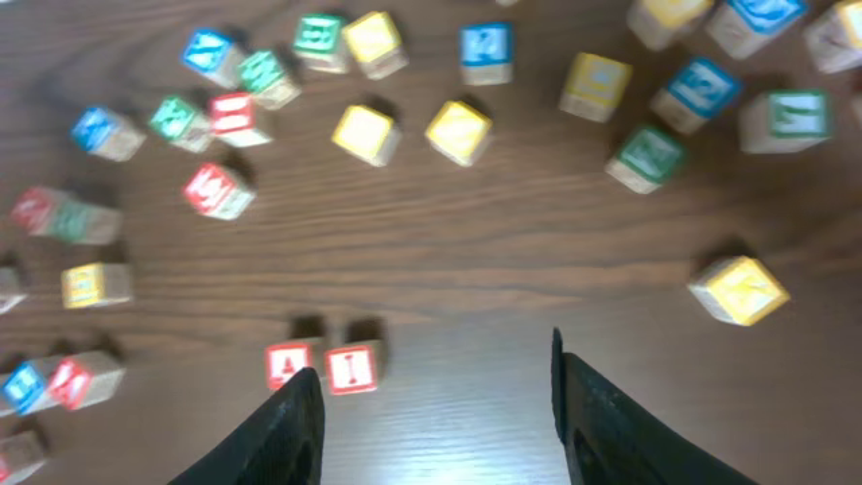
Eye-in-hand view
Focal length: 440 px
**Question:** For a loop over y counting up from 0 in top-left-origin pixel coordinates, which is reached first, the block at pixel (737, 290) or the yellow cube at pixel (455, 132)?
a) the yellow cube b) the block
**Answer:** a

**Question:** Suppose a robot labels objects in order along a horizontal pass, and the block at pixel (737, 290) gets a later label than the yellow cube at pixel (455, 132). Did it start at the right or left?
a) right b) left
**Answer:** b

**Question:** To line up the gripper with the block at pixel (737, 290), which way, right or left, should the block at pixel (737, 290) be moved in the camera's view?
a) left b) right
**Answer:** a

